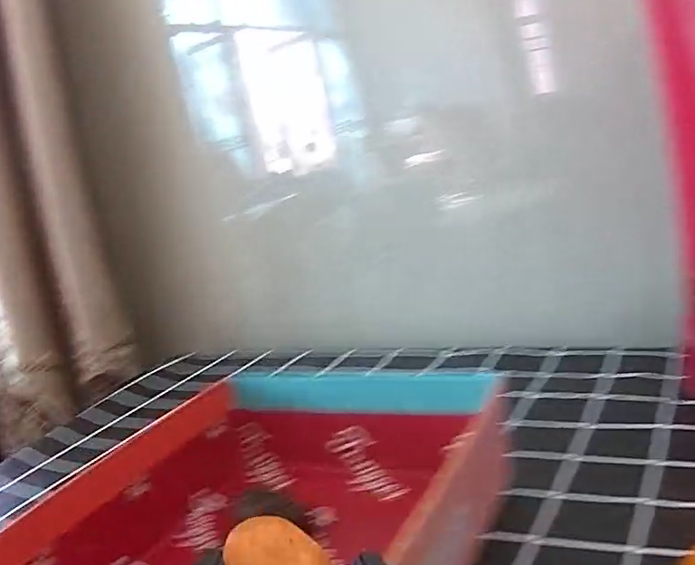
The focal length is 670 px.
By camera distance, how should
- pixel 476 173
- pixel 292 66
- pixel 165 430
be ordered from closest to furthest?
pixel 165 430 < pixel 476 173 < pixel 292 66

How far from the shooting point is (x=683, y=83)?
1.068 feet

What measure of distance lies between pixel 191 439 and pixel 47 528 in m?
0.105

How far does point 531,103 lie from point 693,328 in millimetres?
213

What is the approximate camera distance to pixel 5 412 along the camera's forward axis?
0.661 m

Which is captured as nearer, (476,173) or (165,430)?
(165,430)

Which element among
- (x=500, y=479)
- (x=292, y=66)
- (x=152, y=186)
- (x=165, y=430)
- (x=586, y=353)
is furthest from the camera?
(x=152, y=186)

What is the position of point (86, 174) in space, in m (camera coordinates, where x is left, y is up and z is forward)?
(0.296, 0.133, 0.733)

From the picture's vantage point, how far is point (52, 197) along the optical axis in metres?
0.642

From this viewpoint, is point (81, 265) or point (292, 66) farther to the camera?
point (81, 265)

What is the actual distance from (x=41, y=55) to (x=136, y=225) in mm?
218

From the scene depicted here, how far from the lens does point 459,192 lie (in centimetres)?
53.9

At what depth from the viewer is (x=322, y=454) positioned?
366mm

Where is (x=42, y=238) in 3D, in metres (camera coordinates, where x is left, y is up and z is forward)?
(0.314, 0.055, 0.654)

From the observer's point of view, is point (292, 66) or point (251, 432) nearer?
point (251, 432)

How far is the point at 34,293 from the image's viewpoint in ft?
2.105

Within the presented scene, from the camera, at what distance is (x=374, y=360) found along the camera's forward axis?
0.550 m

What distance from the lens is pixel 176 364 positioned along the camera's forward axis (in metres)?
0.646

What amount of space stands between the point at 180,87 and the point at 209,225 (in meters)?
0.145

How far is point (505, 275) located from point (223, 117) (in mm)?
303

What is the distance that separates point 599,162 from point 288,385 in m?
0.289

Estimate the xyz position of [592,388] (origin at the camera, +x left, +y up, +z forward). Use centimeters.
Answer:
(-15.9, -6.3, 41.1)

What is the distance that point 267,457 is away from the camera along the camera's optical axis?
383mm
